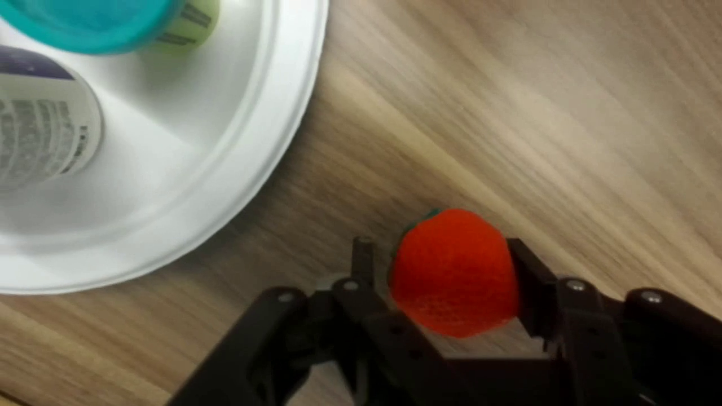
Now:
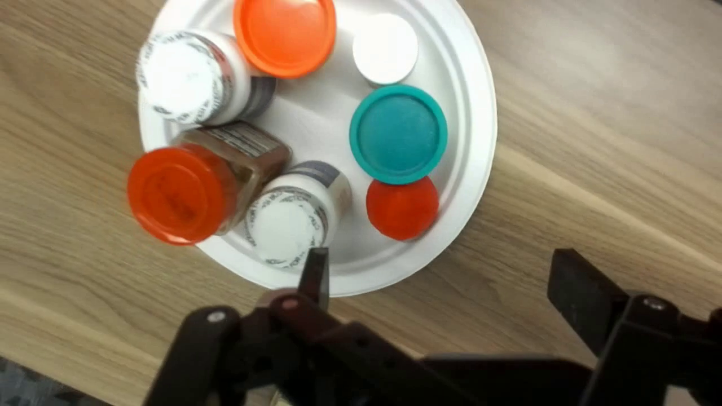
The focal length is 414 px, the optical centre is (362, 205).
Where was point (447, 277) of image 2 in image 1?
[228, 274]
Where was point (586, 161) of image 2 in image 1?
[461, 111]
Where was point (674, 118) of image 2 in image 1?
[593, 63]
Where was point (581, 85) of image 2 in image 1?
out of view
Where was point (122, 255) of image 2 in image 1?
out of view
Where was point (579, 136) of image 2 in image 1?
[453, 67]
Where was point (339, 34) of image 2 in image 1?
out of view
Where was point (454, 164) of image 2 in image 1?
[245, 74]
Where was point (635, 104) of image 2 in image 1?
[542, 28]
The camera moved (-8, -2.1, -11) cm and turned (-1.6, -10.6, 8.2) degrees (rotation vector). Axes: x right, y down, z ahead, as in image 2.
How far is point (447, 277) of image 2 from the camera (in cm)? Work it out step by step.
Same point in image 1: (228, 274)
Lens distortion: small
With the camera's turn undone = (228, 274) rotated by (1.6, 10.6, -8.2) degrees = (319, 272)
Parallax in x = 319 - 447 = -128 px
Pixels from centre = 319 - 362 = -43 px
Depth = (focal length * move right - pixels from centre * move ahead) / parallax = (414 * (-8) - (-43) * (-11)) / (-128) = (-3312 - 473) / (-128) = -3785 / (-128) = 29.6 cm
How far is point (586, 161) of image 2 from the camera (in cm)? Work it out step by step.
Same point in image 1: (461, 111)
Lens distortion: small
With the camera's turn undone = (461, 111) rotated by (1.6, 10.6, -8.2) degrees = (531, 73)
Parallax in y = 73 - 161 = -88 px
Pixels from centre = 73 - 205 = -132 px
Depth = (focal length * move down - pixels from centre * move ahead) / parallax = (414 * (-2.1) - (-132) * (-11)) / (-88) = (-869.4 - 1452) / (-88) = -2321.4 / (-88) = 26.4 cm
